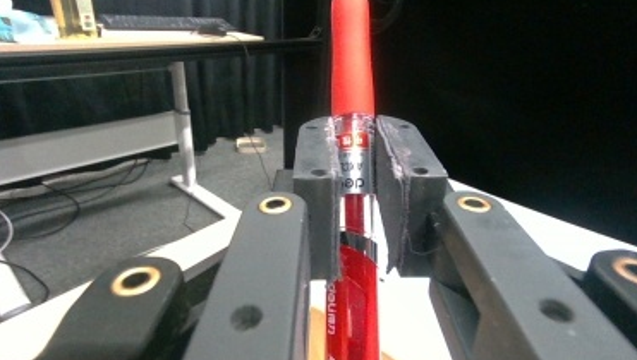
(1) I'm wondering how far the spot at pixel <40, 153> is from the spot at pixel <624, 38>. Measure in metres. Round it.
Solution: 1.7 m
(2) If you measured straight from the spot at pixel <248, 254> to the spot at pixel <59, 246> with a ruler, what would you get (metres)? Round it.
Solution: 1.7 m
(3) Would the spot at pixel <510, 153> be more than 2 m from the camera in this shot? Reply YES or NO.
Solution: NO
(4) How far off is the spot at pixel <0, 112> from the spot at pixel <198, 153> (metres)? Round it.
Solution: 1.0 m
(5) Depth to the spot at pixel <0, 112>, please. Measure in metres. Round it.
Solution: 1.3 m
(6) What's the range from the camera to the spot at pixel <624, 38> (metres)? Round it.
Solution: 0.7 m
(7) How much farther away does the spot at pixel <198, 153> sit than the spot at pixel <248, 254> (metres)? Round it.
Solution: 2.1 m
